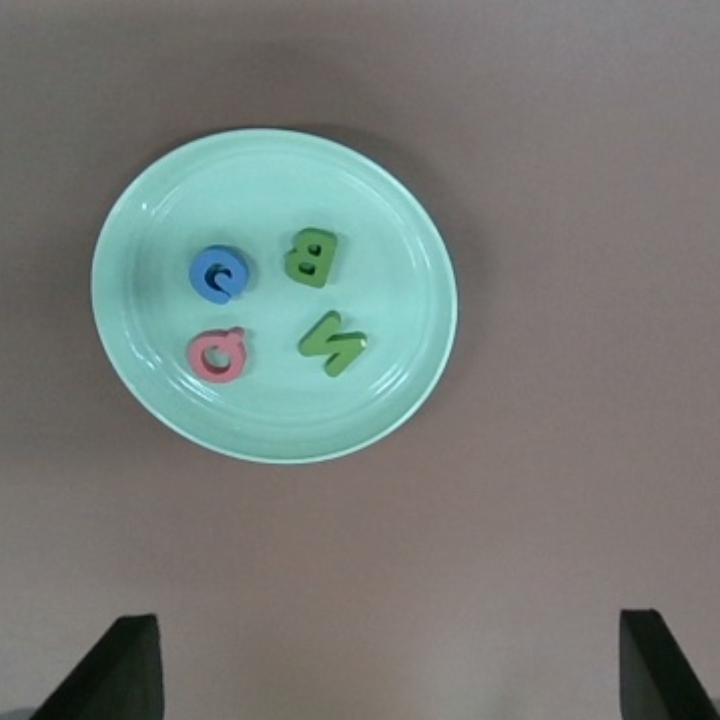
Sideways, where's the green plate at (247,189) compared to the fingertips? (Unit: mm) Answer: Left 90 millimetres
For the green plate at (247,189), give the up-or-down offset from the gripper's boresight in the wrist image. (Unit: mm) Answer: Up 111 millimetres
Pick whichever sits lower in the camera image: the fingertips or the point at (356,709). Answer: The point at (356,709)
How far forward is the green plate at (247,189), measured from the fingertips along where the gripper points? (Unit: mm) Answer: 266 millimetres
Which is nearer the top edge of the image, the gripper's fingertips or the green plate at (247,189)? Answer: The green plate at (247,189)
